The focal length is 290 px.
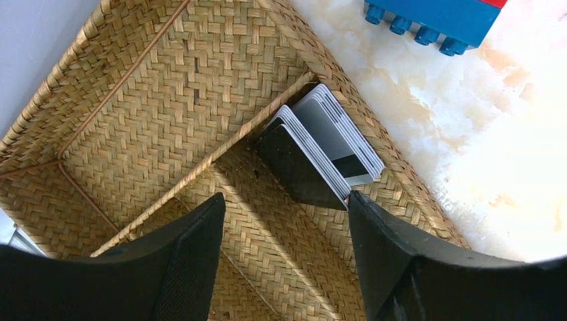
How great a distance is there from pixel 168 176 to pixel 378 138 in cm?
18.4

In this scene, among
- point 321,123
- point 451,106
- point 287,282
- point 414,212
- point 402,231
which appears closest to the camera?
point 402,231

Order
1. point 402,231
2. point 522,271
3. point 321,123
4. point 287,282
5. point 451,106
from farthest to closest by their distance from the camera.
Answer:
point 287,282
point 451,106
point 321,123
point 402,231
point 522,271

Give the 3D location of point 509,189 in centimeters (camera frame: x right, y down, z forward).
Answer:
(14.7, 1.9, 19.1)

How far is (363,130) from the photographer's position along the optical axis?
0.145 m

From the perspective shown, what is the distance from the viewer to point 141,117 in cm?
23.9

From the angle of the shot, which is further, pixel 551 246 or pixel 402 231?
pixel 551 246

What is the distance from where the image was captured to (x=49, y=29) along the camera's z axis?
0.739 ft

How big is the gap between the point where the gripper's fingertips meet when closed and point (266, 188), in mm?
56

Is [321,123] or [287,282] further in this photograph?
[287,282]

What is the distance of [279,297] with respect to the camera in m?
0.262

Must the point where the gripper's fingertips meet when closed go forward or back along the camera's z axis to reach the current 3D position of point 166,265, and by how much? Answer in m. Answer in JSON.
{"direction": "back", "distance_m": 0.073}

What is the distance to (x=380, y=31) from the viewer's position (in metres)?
0.180

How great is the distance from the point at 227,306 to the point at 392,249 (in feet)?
0.607

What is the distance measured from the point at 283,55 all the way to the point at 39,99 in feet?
0.527

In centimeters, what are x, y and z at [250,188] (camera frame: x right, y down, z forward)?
(-2.5, 1.8, 18.8)

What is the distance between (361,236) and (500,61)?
0.465ft

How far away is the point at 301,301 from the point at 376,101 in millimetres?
183

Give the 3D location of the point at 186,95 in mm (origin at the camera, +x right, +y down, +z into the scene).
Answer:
(-79, -50, 223)

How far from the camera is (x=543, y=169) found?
0.182m

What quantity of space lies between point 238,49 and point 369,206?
0.145 m

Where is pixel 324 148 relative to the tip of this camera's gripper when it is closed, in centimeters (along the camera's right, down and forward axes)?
(2.0, -2.6, 0.8)

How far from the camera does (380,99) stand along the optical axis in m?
0.192

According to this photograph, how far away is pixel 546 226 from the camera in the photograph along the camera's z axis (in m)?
0.192

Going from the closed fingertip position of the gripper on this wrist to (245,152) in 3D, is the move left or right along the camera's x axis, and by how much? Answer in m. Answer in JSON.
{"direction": "left", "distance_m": 0.031}

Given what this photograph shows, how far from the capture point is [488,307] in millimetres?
50

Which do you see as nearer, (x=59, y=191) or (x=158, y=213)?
(x=158, y=213)
